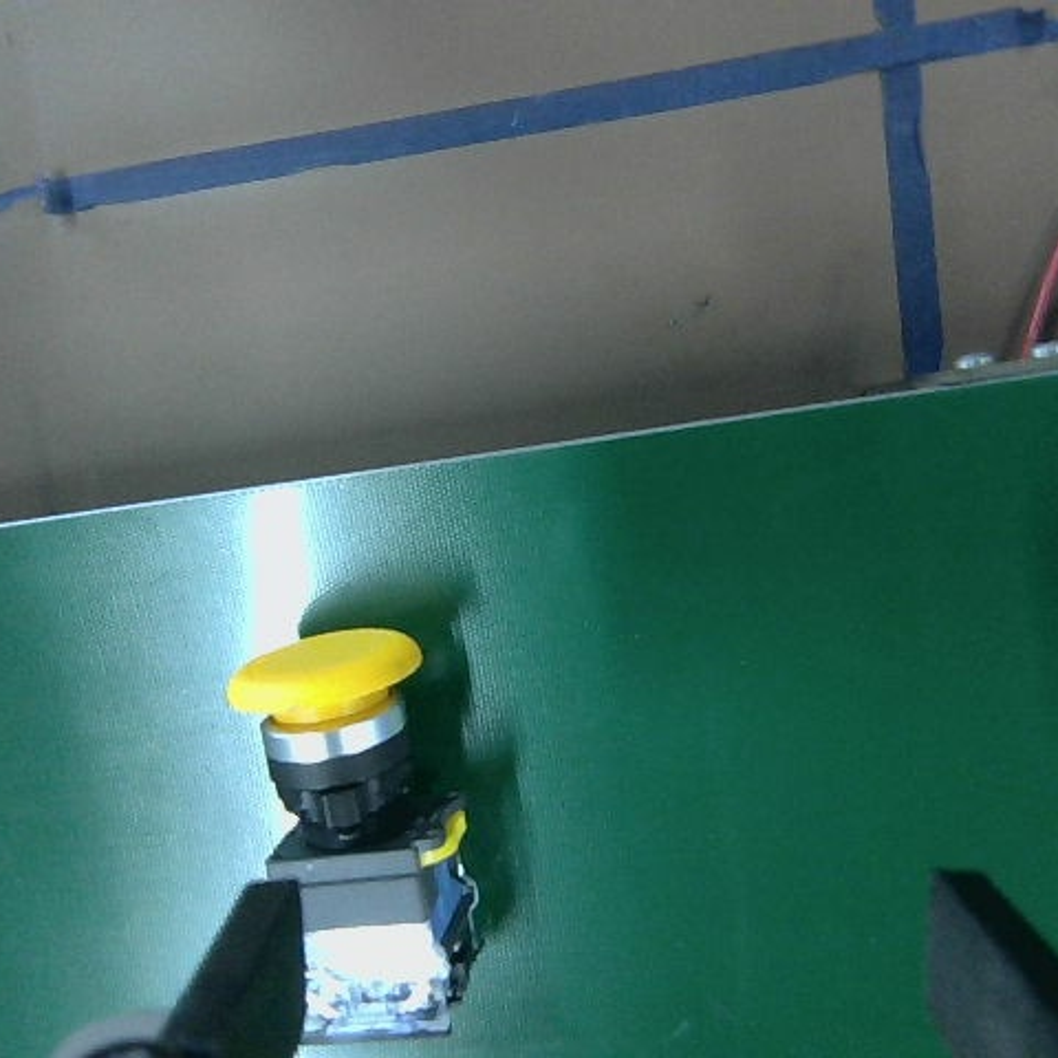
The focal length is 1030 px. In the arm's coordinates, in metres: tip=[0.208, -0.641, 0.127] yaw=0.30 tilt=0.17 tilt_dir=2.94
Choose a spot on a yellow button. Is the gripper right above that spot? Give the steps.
Yellow button: at (331, 682)
Going straight down, the gripper lands at: (631, 785)
Offset right in the image ~ -0.058 m
Offset up in the image ~ 0.026 m
Image right, in the arm's axes = (cos(yaw), sin(yaw)) = (cos(0.30), sin(0.30)) = (0.955, 0.296)
Image up, in the arm's axes = (-sin(yaw), cos(yaw)) = (-0.296, 0.955)
Move = offset right * image right + offset up * image up = -0.058 * (0.955, 0.296) + 0.026 * (-0.296, 0.955) = (-0.063, 0.008) m
Goal = tip + move = (0.208, -0.641) + (-0.063, 0.008) = (0.145, -0.633) m
Length of the move = sqrt((-0.063)**2 + 0.008**2) = 0.064 m
Lined up (within 0.02 m)? 0.064 >= 0.02, so no
